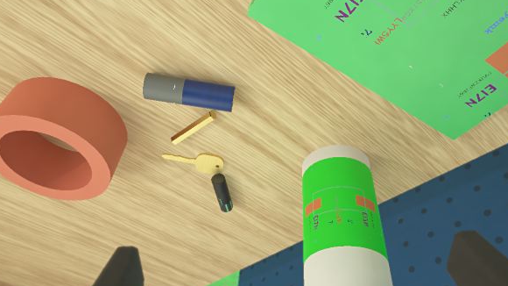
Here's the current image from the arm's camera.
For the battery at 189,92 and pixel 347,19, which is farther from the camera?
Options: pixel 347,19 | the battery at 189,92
the battery at 189,92
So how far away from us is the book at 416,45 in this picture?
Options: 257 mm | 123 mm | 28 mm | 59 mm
257 mm
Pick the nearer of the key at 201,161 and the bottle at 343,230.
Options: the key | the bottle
the bottle
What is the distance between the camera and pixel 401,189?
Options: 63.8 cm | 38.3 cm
38.3 cm
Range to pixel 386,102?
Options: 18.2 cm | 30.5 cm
30.5 cm
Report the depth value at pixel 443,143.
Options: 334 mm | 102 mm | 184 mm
334 mm
